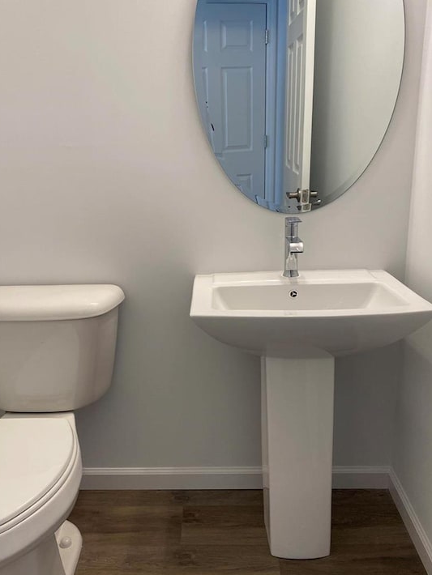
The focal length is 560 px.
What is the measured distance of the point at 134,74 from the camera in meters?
1.60

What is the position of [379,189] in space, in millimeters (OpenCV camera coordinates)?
(494, -298, 1711)

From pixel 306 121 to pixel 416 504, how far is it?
1195 millimetres

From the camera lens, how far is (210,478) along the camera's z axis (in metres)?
1.98

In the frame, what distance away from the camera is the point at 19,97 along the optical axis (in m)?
1.62

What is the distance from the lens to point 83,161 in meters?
1.67

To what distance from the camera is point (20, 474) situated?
130cm

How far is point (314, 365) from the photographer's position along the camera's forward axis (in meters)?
1.55

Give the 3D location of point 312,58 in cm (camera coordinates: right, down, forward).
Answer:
(27, -65, 160)

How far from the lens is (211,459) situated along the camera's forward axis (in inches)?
77.3

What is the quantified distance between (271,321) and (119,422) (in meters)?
0.83

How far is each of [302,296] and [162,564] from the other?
89 centimetres

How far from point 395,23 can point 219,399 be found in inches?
49.8

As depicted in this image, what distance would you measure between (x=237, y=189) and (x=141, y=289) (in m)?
0.44

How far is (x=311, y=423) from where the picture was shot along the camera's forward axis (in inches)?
62.6

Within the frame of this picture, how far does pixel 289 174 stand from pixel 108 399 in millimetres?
945

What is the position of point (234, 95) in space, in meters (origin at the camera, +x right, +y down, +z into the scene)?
(0.05, -0.55, 1.61)

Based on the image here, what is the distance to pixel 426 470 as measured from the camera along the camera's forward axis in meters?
1.65
